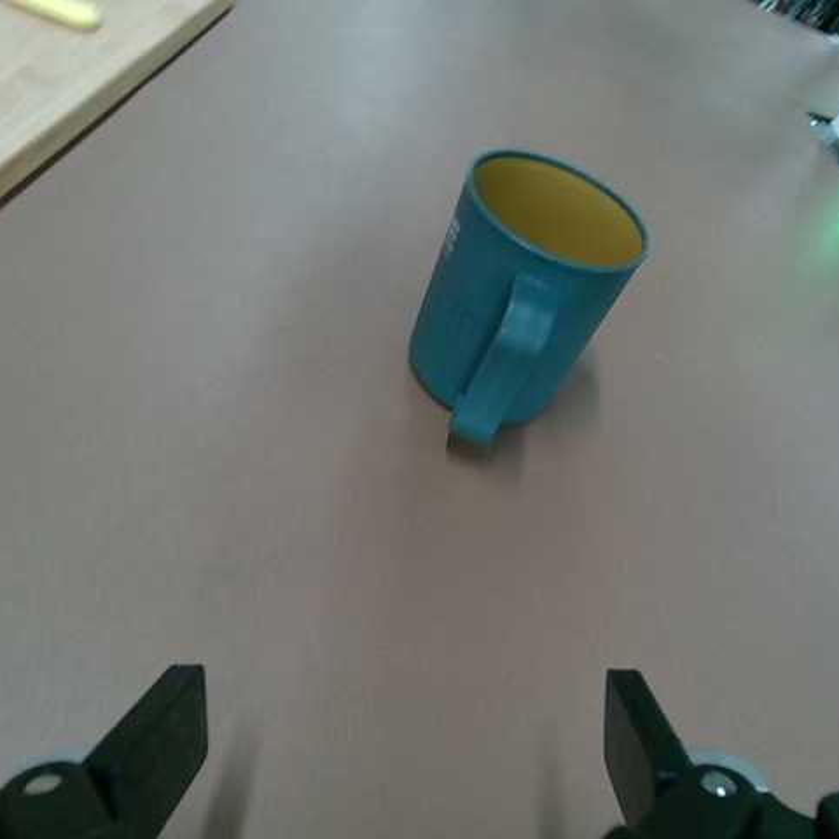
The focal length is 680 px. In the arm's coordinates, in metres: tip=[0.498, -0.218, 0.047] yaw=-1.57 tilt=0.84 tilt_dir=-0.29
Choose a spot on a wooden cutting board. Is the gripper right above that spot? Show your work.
Wooden cutting board: at (9, 90)
Where the gripper would land: (361, 748)
Error right in the image ≈ -0.205 m
Error up in the image ≈ 0.289 m
Image right, in the arm's axes = (cos(yaw), sin(yaw)) = (cos(-1.57), sin(-1.57)) = (0.001, -1.000)
Image up, in the arm's axes = (-sin(yaw), cos(yaw)) = (1.000, 0.001)
Move = error right * image right + error up * image up = -0.205 * (0.001, -1.000) + 0.289 * (1.000, 0.001) = (0.289, 0.205) m
Target = tip + move = (0.498, -0.218) + (0.289, 0.205) = (0.787, -0.013) m
Length of the move = sqrt(0.289^2 + 0.205^2) = 0.354 m
Lined up (within 0.02 m)? 0.354 >= 0.02, so no
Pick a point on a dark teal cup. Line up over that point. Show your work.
Dark teal cup: at (528, 310)
Where the gripper would land: (361, 748)
Error right in the image ≈ 0.037 m
Error up in the image ≈ 0.135 m
Image right, in the arm's axes = (cos(yaw), sin(yaw)) = (cos(-1.57), sin(-1.57)) = (0.001, -1.000)
Image up, in the arm's axes = (-sin(yaw), cos(yaw)) = (1.000, 0.001)
Move = error right * image right + error up * image up = 0.037 * (0.001, -1.000) + 0.135 * (1.000, 0.001) = (0.135, -0.037) m
Target = tip + move = (0.498, -0.218) + (0.135, -0.037) = (0.633, -0.255) m
Length of the move = sqrt(0.135^2 + (-0.037)^2) = 0.140 m
Lined up already (within 0.02 m)? 0.140 >= 0.02, so no
